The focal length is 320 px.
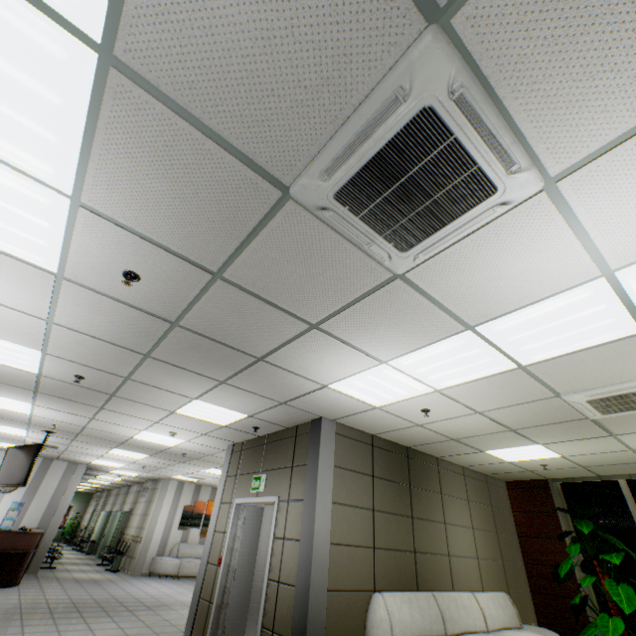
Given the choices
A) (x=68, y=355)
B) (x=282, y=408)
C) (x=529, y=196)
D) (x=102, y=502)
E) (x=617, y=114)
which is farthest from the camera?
(x=102, y=502)

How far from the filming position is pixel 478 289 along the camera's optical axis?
7.98 ft

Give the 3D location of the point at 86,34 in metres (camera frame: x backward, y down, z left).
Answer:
(-1.36, -1.21, 0.99)

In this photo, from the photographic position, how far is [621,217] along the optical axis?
183 cm

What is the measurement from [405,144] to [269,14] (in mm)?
770

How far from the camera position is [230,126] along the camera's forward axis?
1.61m

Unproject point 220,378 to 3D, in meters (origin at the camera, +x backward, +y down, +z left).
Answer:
(-4.25, 0.80, 1.31)

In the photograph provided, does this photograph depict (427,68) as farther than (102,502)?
No

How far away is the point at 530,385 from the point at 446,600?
408cm

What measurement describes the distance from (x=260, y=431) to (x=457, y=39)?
6.26 metres

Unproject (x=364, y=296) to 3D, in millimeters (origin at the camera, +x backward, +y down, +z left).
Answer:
(-2633, -177, -383)

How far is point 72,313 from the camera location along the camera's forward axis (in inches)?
126

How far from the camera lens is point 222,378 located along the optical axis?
167 inches

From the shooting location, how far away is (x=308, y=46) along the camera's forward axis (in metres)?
1.32

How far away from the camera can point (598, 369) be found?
3.25 m

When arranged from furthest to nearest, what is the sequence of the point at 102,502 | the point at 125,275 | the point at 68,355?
1. the point at 102,502
2. the point at 68,355
3. the point at 125,275

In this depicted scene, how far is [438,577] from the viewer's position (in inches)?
214

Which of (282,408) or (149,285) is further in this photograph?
(282,408)

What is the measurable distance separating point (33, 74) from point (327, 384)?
3.61 metres

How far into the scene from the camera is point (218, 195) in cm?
194

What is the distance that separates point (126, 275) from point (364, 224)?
198cm

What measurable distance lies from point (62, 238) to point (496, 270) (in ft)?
10.4

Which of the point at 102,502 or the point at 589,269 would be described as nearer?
the point at 589,269
